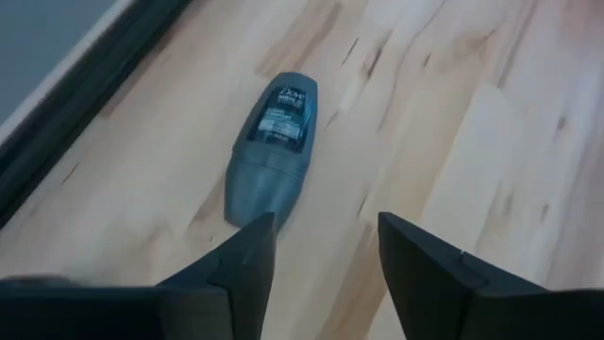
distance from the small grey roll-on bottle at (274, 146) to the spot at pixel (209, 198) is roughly 6.4 centimetres
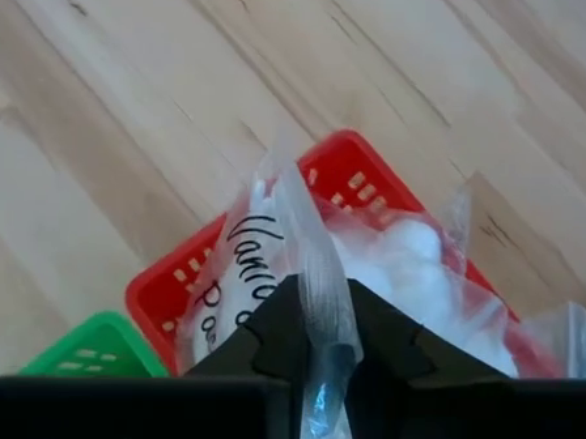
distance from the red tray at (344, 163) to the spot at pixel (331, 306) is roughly 10.1 centimetres
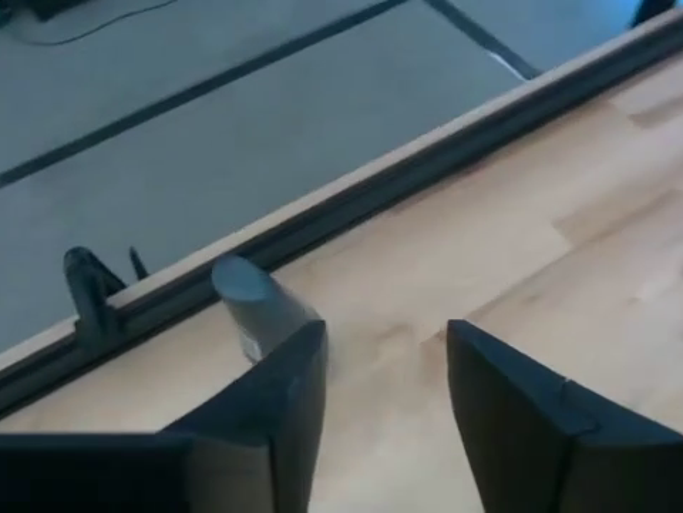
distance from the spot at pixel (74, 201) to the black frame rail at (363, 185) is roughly 166.2 centimetres
